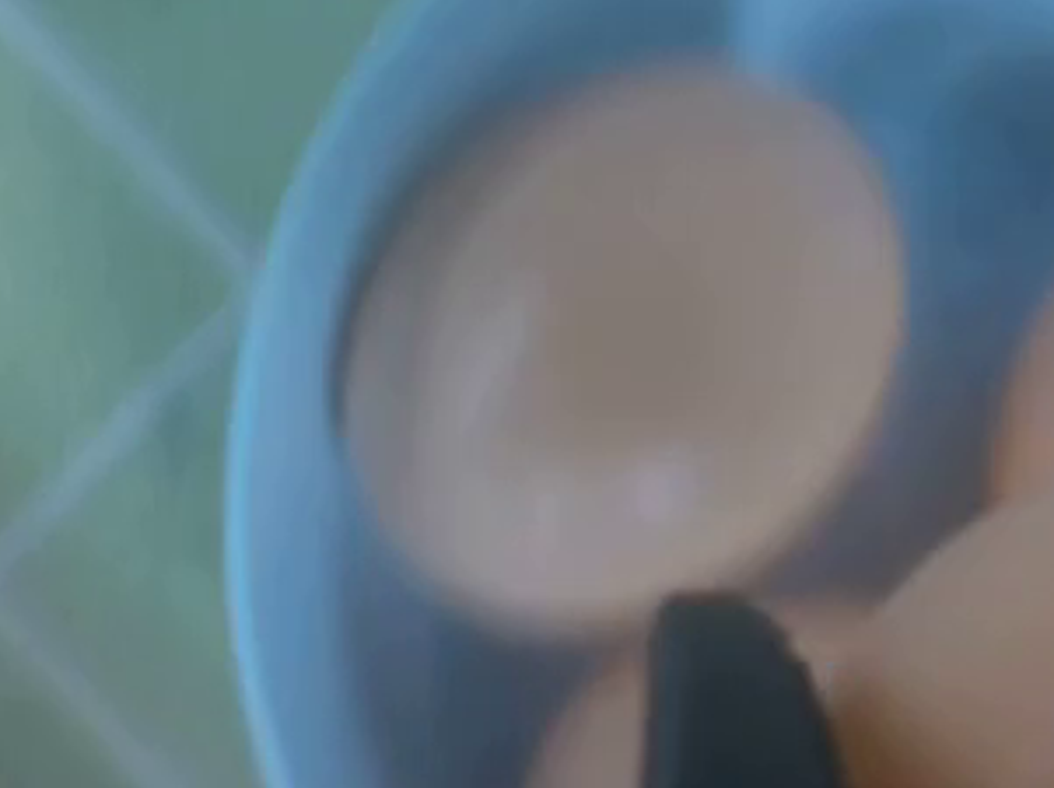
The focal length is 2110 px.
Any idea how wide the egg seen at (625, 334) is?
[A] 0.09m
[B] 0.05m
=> [B]
